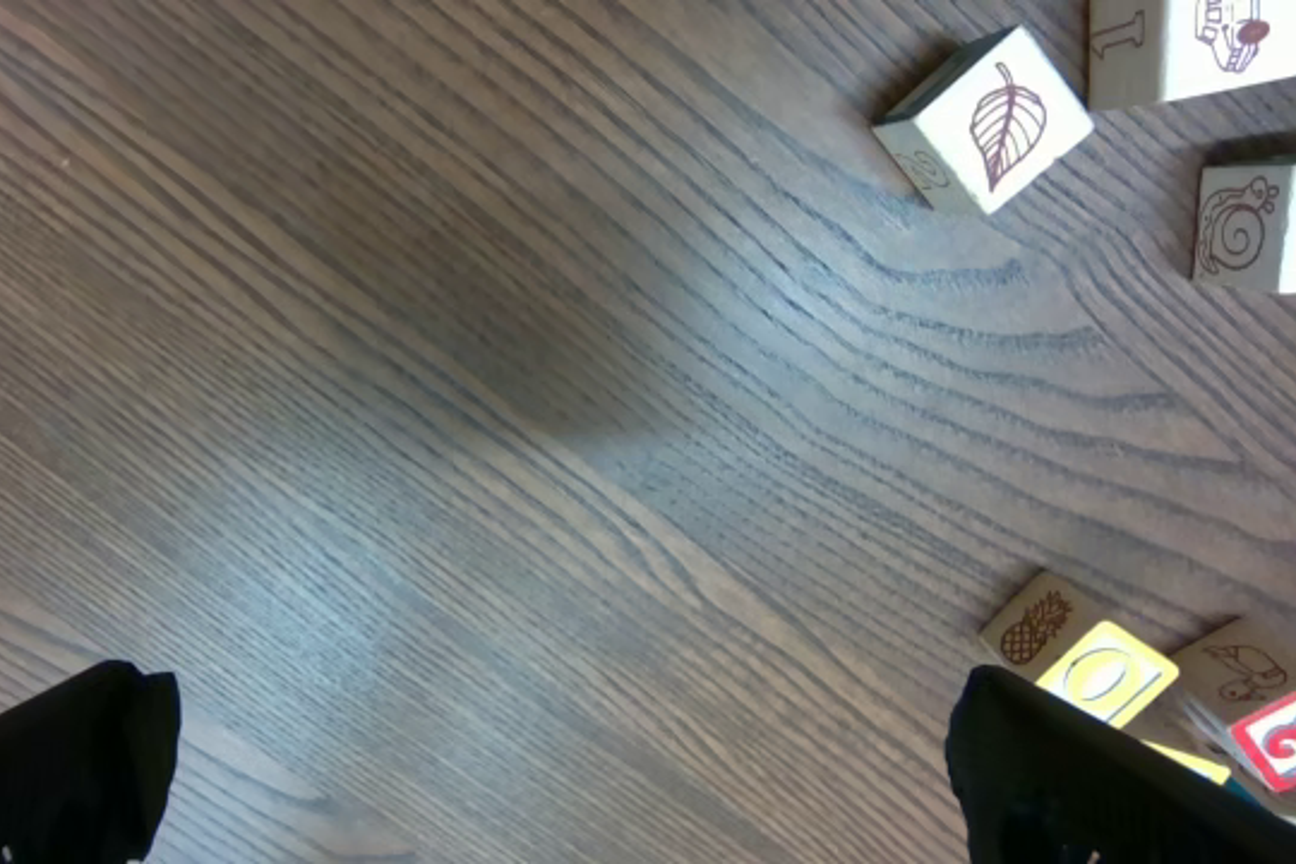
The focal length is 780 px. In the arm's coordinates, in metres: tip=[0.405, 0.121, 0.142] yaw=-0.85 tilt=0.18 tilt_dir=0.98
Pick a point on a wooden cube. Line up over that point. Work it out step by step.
Wooden cube: at (975, 133)
Spot straight below the gripper: (553, 413)
Offset right in the picture ≈ 0.096 m
Offset up in the picture ≈ 0.078 m
Picture right, in the arm's axes = (cos(yaw), sin(yaw)) = (cos(-0.85), sin(-0.85)) = (0.660, -0.751)
Picture up, in the arm's axes = (-sin(yaw), cos(yaw)) = (0.751, 0.660)
Move = offset right · picture right + offset up · picture up = 0.096 · (0.660, -0.751) + 0.078 · (0.751, 0.660) = (0.122, -0.021) m
Target = tip + move = (0.405, 0.121) + (0.122, -0.021) = (0.527, 0.100) m
Distance to move = √(0.122² + (-0.021)²) = 0.124 m
Already lined up (within 0.02 m)? 0.124 ≥ 0.02, so no
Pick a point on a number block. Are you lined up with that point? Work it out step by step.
Number block: at (1050, 634)
Spot straight below the gripper: (553, 413)
Offset right in the picture ≈ 0.146 m
Offset up in the picture ≈ -0.056 m
Picture right, in the arm's axes = (cos(yaw), sin(yaw)) = (cos(-0.85), sin(-0.85)) = (0.660, -0.751)
Picture up, in the arm's axes = (-sin(yaw), cos(yaw)) = (0.751, 0.660)
Move = offset right · picture right + offset up · picture up = 0.146 · (0.660, -0.751) + (-0.056) · (0.751, 0.660) = (0.054, -0.147) m
Target = tip + move = (0.405, 0.121) + (0.054, -0.147) = (0.459, -0.026) m
Distance to move = √(0.054² + (-0.147)²) = 0.157 m
Lined up (within 0.02 m)? 0.157 ≥ 0.02, so no
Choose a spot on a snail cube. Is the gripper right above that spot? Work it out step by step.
Snail cube: at (1242, 260)
Spot straight below the gripper: (553, 413)
Offset right in the picture ≈ 0.173 m
Offset up in the picture ≈ 0.050 m
Picture right, in the arm's axes = (cos(yaw), sin(yaw)) = (cos(-0.85), sin(-0.85)) = (0.660, -0.751)
Picture up, in the arm's axes = (-sin(yaw), cos(yaw)) = (0.751, 0.660)
Move = offset right · picture right + offset up · picture up = 0.173 · (0.660, -0.751) + 0.050 · (0.751, 0.660) = (0.152, -0.097) m
Target = tip + move = (0.405, 0.121) + (0.152, -0.097) = (0.557, 0.024) m
Distance to move = √(0.152² + (-0.097)²) = 0.180 m
Lined up (within 0.02 m)? 0.180 ≥ 0.02, so no
